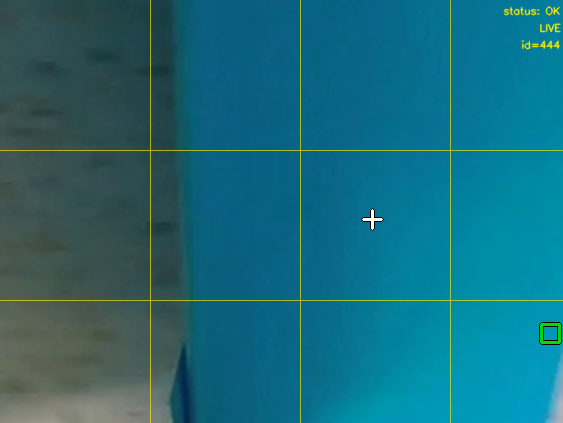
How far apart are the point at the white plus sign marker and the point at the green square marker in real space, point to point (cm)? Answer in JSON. {"result_cm": 4.5}
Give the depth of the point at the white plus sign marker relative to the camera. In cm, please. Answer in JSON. {"result_cm": 11.3}
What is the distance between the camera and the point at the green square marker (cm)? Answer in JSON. {"result_cm": 14.1}
